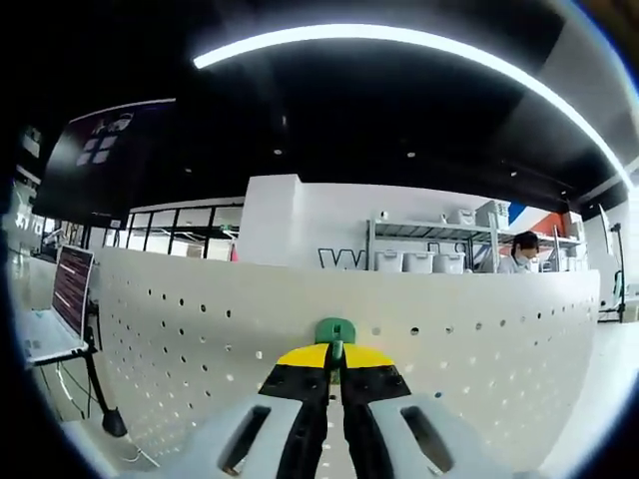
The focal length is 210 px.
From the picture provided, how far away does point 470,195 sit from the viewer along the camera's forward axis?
8.980 ft

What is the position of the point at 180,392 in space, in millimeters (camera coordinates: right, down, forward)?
(-140, 137, 121)

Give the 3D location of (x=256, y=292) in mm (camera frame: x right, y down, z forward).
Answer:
(-50, 32, 134)

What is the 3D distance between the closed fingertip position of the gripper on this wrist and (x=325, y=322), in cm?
1.7

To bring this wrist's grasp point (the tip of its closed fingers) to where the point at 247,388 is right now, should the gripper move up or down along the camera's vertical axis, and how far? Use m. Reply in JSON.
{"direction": "down", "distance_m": 0.050}

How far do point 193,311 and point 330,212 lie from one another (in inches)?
106.05

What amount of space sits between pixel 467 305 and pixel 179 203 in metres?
4.98

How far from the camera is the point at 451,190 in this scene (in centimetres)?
282.2

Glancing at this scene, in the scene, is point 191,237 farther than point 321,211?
Yes

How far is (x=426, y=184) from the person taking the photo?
2.78 meters

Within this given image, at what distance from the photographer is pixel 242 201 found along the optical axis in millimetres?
3487

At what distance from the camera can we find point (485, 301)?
0.12 meters

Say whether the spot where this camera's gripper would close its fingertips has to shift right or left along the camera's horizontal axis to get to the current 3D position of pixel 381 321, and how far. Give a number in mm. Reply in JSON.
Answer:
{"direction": "right", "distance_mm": 20}

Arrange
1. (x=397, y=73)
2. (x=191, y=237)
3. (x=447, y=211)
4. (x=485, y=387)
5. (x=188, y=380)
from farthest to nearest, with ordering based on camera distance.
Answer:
(x=191, y=237) → (x=447, y=211) → (x=397, y=73) → (x=188, y=380) → (x=485, y=387)

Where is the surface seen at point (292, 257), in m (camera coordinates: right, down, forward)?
(-0.476, 0.153, 2.547)

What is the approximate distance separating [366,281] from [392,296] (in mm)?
19

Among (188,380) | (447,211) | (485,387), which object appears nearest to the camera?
(485,387)

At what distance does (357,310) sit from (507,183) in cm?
366.7

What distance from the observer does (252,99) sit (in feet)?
5.27

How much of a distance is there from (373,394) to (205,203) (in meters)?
4.44

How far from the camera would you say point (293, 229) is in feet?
8.55

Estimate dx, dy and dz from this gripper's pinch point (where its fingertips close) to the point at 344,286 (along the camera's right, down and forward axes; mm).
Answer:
(-3, -30, 2)

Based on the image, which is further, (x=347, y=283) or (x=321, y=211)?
(x=321, y=211)

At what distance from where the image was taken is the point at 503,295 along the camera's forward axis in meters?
0.12

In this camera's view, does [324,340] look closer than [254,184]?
Yes

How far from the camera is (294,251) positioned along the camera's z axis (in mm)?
2590

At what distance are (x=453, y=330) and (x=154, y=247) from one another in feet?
17.63
